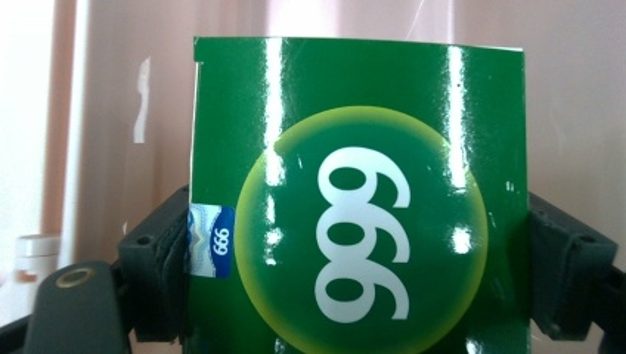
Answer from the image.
At what distance from the camera does the spot at column 232, row 86 appear?

2.9in

How much distance lies between the spot at column 344, row 288 and the spot at column 445, row 139, point to point?

1.6in

From this vantage point, how far off is the spot at column 344, row 288?

2.8in

How far off is the spot at column 434, row 134 from whoever took this picture?

2.9in

Straight-line distance, the spot at column 434, row 134 to the spot at column 328, row 80?

1.1in

depth of the spot at column 445, row 139

2.9in

The spot at column 328, row 80: more than 6.7in from the lens or not?

No

Distance from camera to the spot at column 356, row 273: does it exceed 4in?

No

